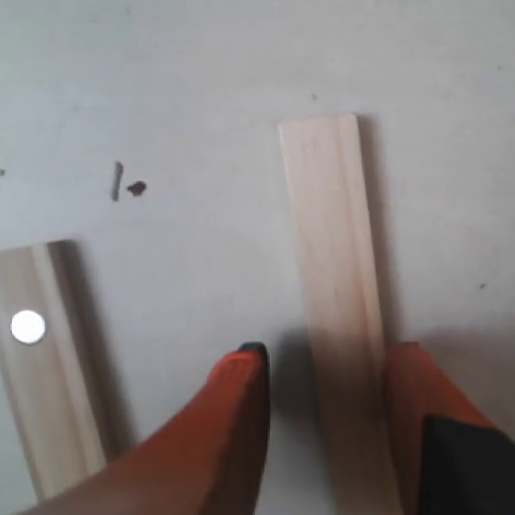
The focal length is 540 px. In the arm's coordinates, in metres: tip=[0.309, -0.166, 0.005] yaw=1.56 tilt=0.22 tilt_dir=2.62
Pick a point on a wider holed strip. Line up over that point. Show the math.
Wider holed strip: pixel (38, 361)
Where the gripper would land: (331, 375)
Gap right in the image ≈ -0.065 m
Gap up in the image ≈ 0.003 m
Image right, in the arm's axes = (cos(yaw), sin(yaw)) = (cos(1.56), sin(1.56)) = (0.011, 1.000)
Image up, in the arm's axes = (-sin(yaw), cos(yaw)) = (-1.000, 0.011)
Move = gap right × image right + gap up × image up = -0.065 × (0.011, 1.000) + 0.003 × (-1.000, 0.011) = (-0.004, -0.065) m
Target = tip + move = (0.309, -0.166) + (-0.004, -0.065) = (0.305, -0.231) m
Distance to move = √((-0.004)² + (-0.065)²) = 0.065 m
Lined up before the move (within 0.02 m)? 0.065 ≥ 0.02, so no
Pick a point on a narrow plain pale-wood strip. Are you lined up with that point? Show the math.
Narrow plain pale-wood strip: pixel (329, 252)
Where the gripper would land: (331, 375)
Gap right in the image ≈ 0.001 m
Gap up in the image ≈ 0.027 m
Image right, in the arm's axes = (cos(yaw), sin(yaw)) = (cos(1.56), sin(1.56)) = (0.011, 1.000)
Image up, in the arm's axes = (-sin(yaw), cos(yaw)) = (-1.000, 0.011)
Move = gap right × image right + gap up × image up = 0.001 × (0.011, 1.000) + 0.027 × (-1.000, 0.011) = (-0.027, 0.001) m
Target = tip + move = (0.309, -0.166) + (-0.027, 0.001) = (0.282, -0.165) m
Distance to move = √((-0.027)² + 0.001²) = 0.027 m
Lined up (within 0.02 m)? 0.027 ≥ 0.02, so no
